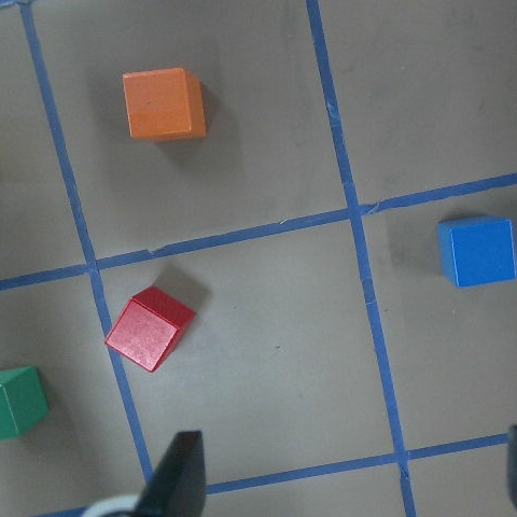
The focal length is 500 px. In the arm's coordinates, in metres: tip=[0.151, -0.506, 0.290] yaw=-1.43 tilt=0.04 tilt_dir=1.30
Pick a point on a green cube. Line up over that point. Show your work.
Green cube: at (8, 403)
Spot straight below the gripper: (341, 290)
Offset right in the image ≈ -0.291 m
Offset up in the image ≈ -0.086 m
Image right, in the arm's axes = (cos(yaw), sin(yaw)) = (cos(-1.43), sin(-1.43)) = (0.140, -0.990)
Image up, in the arm's axes = (-sin(yaw), cos(yaw)) = (0.990, 0.140)
Move = offset right * image right + offset up * image up = -0.291 * (0.140, -0.990) + (-0.086) * (0.990, 0.140) = (-0.126, 0.276) m
Goal = tip + move = (0.151, -0.506) + (-0.126, 0.276) = (0.025, -0.230) m
Length of the move = sqrt((-0.126)^2 + 0.276^2) = 0.303 m
Lined up to begin with (within 0.02 m)? 0.303 >= 0.02, so no
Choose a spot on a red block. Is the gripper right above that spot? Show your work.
Red block: at (154, 320)
Spot straight below the gripper: (341, 290)
Offset right in the image ≈ -0.156 m
Offset up in the image ≈ -0.014 m
Image right, in the arm's axes = (cos(yaw), sin(yaw)) = (cos(-1.43), sin(-1.43)) = (0.140, -0.990)
Image up, in the arm's axes = (-sin(yaw), cos(yaw)) = (0.990, 0.140)
Move = offset right * image right + offset up * image up = -0.156 * (0.140, -0.990) + (-0.014) * (0.990, 0.140) = (-0.036, 0.152) m
Goal = tip + move = (0.151, -0.506) + (-0.036, 0.152) = (0.115, -0.354) m
Length of the move = sqrt((-0.036)^2 + 0.152^2) = 0.156 m
Lined up (within 0.02 m)? 0.156 >= 0.02, so no
